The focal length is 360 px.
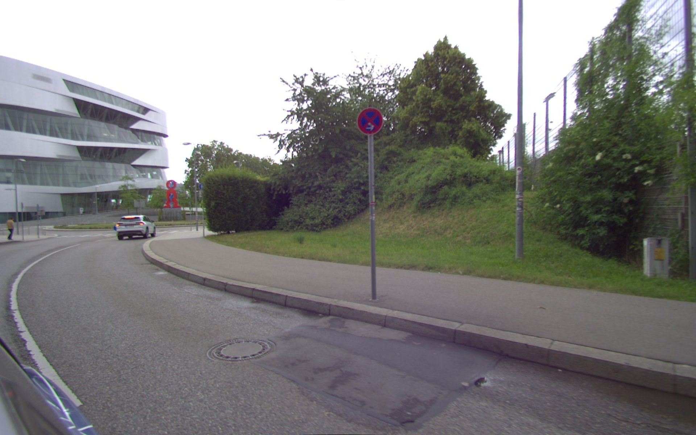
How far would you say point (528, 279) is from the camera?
6741mm

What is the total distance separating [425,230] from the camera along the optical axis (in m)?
15.2

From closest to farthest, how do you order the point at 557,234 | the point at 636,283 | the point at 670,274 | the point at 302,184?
the point at 636,283 → the point at 670,274 → the point at 557,234 → the point at 302,184

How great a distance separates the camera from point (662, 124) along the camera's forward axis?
758 centimetres

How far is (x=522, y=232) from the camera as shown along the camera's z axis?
10.6 metres

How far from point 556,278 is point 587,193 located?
3.76 meters

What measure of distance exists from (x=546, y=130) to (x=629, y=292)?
12.0 meters

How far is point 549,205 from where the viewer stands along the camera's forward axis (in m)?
11.0

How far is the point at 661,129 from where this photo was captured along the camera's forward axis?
7.54 meters

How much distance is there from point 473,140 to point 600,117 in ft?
48.7

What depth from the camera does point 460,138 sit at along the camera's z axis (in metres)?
24.3

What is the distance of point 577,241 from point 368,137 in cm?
780

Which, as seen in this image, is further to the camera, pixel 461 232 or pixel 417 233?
pixel 417 233

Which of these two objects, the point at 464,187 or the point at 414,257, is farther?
the point at 464,187

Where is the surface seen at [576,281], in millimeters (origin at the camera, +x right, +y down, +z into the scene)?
(4181, 1128, 6450)

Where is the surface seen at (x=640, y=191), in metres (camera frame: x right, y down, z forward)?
(6.83, -0.55, 8.29)

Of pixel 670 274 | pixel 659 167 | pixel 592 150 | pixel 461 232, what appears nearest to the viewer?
pixel 670 274

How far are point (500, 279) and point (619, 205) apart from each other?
3.99 metres

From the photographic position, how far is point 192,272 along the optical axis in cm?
912

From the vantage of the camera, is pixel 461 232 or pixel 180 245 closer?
pixel 461 232

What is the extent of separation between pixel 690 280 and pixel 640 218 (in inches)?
99.1

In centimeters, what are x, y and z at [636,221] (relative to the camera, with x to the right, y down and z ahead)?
(679, 12, 835)

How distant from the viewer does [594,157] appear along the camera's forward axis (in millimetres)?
9107
